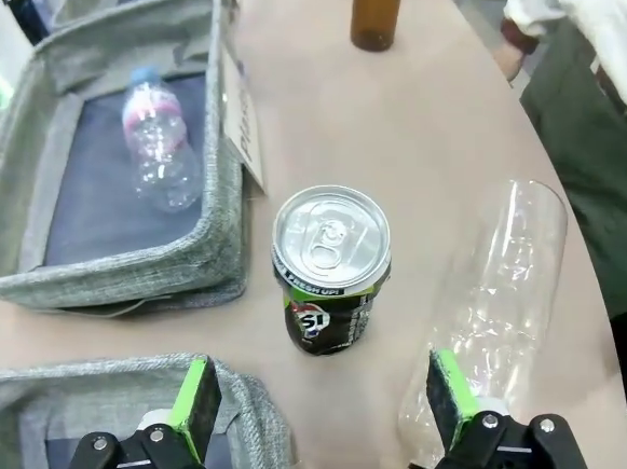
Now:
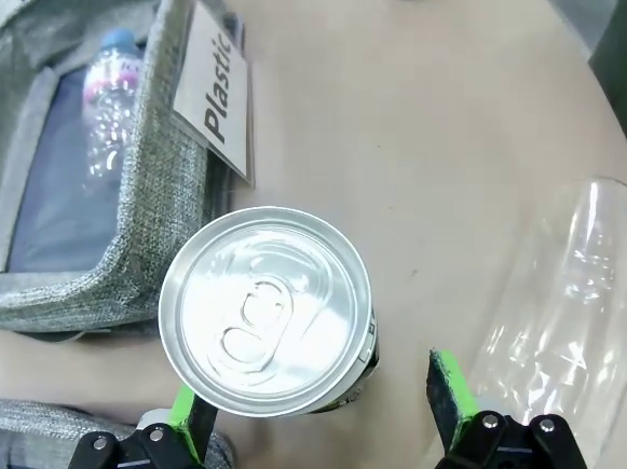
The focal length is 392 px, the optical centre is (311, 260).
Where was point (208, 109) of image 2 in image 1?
[241, 136]
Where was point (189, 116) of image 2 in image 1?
[233, 139]
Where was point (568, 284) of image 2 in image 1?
[500, 263]
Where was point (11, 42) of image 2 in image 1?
[43, 67]
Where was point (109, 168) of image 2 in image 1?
[161, 177]
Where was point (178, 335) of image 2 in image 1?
[283, 253]
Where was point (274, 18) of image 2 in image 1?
[271, 67]
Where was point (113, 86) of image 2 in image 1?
[156, 114]
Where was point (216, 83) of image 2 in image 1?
[242, 117]
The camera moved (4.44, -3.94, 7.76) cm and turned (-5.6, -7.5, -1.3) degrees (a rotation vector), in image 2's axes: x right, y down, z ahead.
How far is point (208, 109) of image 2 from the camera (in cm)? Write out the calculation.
In image 1: (241, 136)
Lens distortion: too large to triangulate
Estimated depth: about 21.0 cm
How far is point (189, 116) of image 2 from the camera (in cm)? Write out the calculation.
In image 1: (233, 139)
Lens distortion: too large to triangulate
Estimated depth: about 18.9 cm
